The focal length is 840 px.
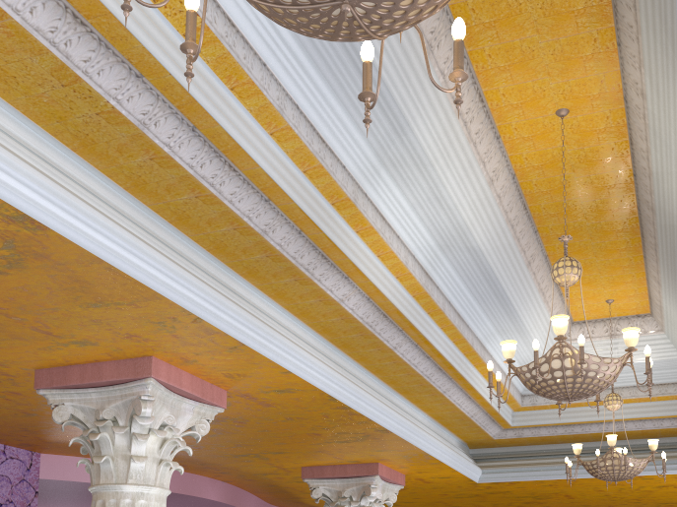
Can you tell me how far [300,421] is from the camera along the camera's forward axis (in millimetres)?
7971

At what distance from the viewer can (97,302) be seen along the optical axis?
5.07 meters

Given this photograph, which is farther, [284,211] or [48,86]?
[284,211]

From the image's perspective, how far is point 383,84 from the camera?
524cm

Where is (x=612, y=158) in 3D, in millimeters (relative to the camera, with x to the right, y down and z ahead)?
(2121, -699, 6919)

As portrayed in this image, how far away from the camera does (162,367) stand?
6118 mm

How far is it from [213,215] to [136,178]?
552 millimetres

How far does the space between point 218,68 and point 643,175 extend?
12.4ft

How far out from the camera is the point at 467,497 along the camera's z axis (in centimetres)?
1306

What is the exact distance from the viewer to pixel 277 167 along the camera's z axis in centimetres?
515

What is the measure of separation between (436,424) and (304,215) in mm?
5784

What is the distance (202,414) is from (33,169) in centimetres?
314

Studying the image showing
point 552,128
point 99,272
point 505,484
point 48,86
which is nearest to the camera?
point 48,86

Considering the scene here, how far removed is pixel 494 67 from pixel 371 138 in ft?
3.09

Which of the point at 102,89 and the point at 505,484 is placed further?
the point at 505,484

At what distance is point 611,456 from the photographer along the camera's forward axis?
8.67m

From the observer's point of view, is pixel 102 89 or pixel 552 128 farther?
pixel 552 128

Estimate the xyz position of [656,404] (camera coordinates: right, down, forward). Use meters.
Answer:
(4.02, 1.85, 10.47)

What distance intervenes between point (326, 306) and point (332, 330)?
1.87ft

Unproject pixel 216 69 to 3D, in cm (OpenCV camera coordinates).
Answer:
(-59, -86, 452)

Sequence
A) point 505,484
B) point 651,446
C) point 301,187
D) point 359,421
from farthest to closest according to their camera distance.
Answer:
1. point 505,484
2. point 651,446
3. point 359,421
4. point 301,187

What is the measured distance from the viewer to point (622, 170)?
7.08 metres

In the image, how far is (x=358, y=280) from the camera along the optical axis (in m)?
6.44
